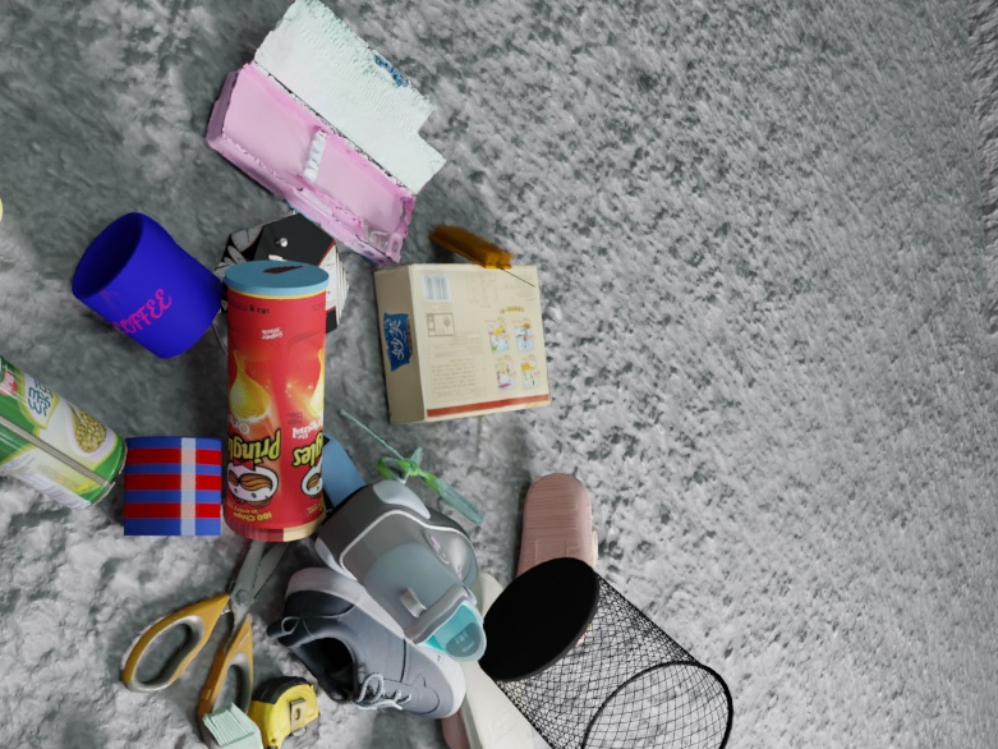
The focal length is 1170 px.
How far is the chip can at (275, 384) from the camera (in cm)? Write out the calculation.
Opposite edges: (275, 260), (275, 542)
True span parallel to the image plane ≈ 22.8 cm
Span in pixels = 542 - 260 = 282 px
Distance = focal length · true span / span in pixels = 1170 · 22.8 / 282 = 94.6 cm
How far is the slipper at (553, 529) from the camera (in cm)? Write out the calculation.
Opposite edges: (554, 472), (553, 559)
True span parallel to the image plane ≈ 9.6 cm
Span in pixels = √((554 - 553)² + (559 - 472)²) = 87 px
Distance = focal length · true span / span in pixels = 1170 · 9.6 / 87 = 129.1 cm
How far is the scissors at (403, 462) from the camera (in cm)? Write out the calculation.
Opposite edges: (339, 411), (482, 523)
True span parallel to the image plane ≈ 17.1 cm
Span in pixels = √((482 - 339)² + (523 - 411)²) = 182 px
Distance = focal length · true span / span in pixels = 1170 · 17.1 / 182 = 109.9 cm
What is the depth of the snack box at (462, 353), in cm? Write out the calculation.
Opposite edges: (380, 343), (545, 343)
True span parallel to the image plane ≈ 16.9 cm
Span in pixels = 545 - 380 = 165 px
Distance = focal length · true span / span in pixels = 1170 · 16.9 / 165 = 119.8 cm
